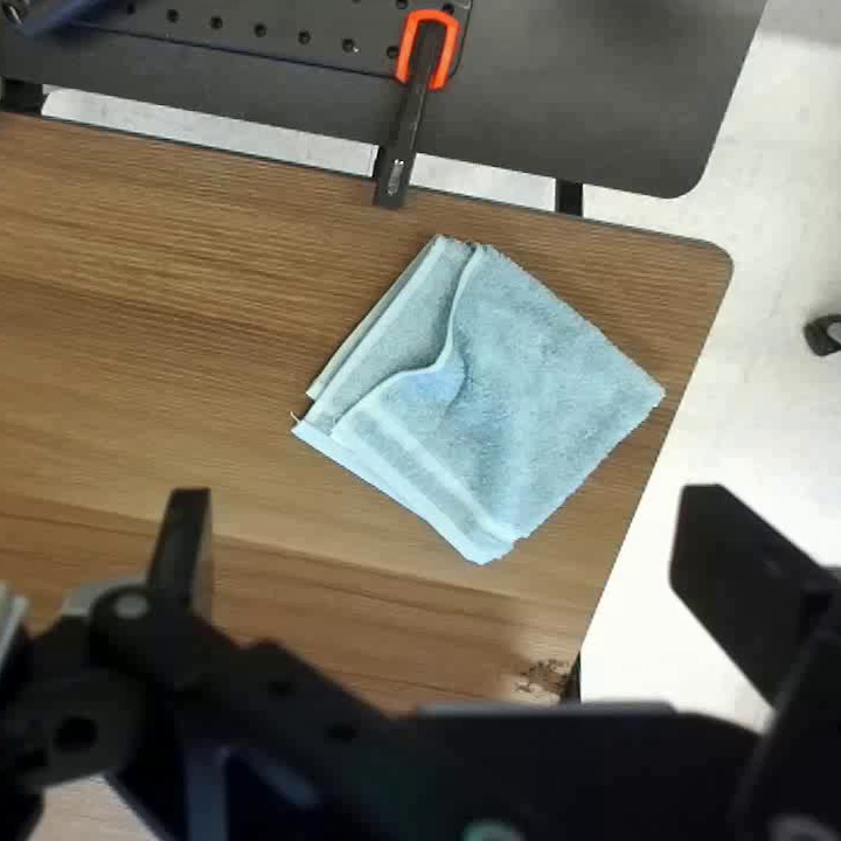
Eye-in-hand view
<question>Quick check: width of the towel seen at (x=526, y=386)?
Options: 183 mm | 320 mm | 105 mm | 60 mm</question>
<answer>183 mm</answer>
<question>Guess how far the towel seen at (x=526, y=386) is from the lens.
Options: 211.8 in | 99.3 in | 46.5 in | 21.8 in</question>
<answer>21.8 in</answer>
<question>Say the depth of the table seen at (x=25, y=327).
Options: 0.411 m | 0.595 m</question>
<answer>0.595 m</answer>
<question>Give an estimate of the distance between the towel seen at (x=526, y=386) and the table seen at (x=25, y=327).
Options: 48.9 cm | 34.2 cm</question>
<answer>34.2 cm</answer>
